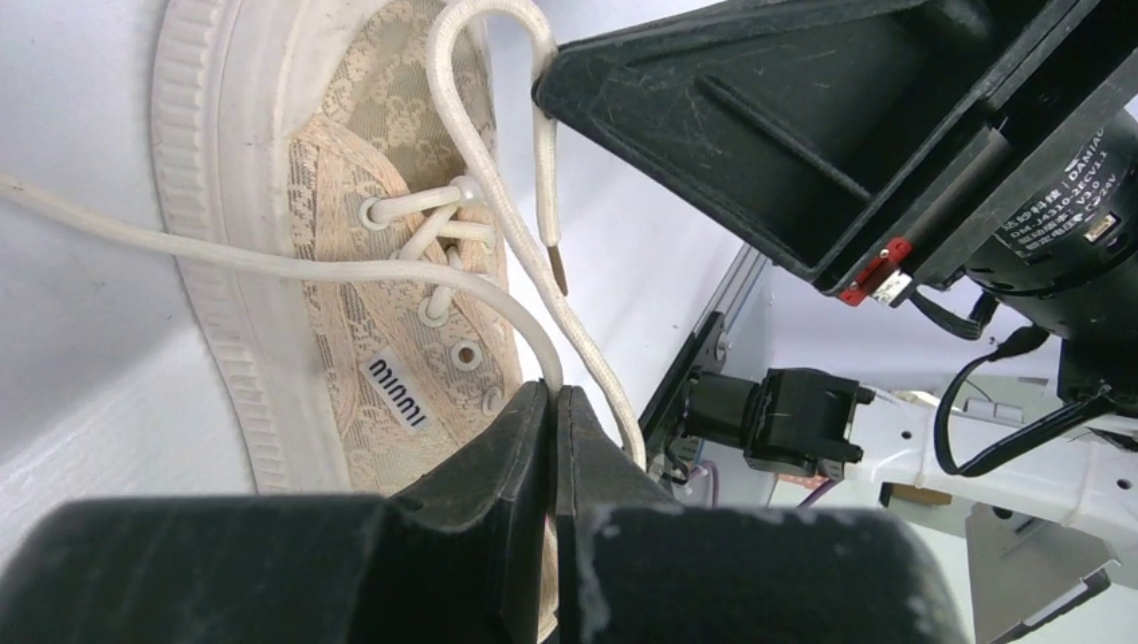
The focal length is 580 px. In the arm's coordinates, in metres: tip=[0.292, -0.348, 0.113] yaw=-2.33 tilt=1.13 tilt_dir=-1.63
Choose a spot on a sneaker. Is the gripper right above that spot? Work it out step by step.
Sneaker: pixel (369, 365)
Going straight down, the gripper lands at: (439, 365)
Error right in the picture: about -0.018 m
Error up in the picture: about 0.003 m
Picture right, in the arm's axes = (cos(yaw), sin(yaw)) = (cos(-2.33), sin(-2.33)) = (-0.688, -0.725)
Picture up, in the arm's axes = (-sin(yaw), cos(yaw)) = (0.725, -0.688)
Move = error right * picture right + error up * picture up = -0.018 * (-0.688, -0.725) + 0.003 * (0.725, -0.688) = (0.015, 0.011) m
Goal = tip + move = (0.292, -0.348) + (0.015, 0.011) = (0.307, -0.337) m
Length of the move = sqrt(0.015^2 + 0.011^2) = 0.019 m
Lined up (within 0.02 m)? 0.019 < 0.02, so yes
